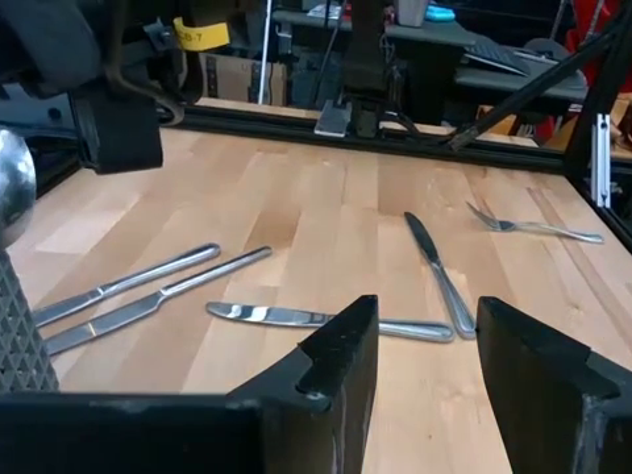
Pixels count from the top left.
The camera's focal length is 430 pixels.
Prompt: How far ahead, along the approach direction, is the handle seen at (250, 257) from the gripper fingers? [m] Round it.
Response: 0.30 metres

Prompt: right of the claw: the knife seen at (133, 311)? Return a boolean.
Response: false

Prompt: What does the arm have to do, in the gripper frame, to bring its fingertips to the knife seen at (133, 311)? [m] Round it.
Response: left 0.21 metres / down 0.12 metres / forward 0.21 metres

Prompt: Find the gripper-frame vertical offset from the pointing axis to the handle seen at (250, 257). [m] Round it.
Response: down 0.11 metres

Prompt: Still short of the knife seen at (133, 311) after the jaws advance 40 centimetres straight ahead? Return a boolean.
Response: false

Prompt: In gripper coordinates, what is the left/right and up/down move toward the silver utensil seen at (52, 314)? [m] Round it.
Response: left 0.27 metres / down 0.11 metres

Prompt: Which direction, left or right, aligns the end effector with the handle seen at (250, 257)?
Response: left

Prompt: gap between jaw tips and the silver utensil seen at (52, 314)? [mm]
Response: 357 millimetres

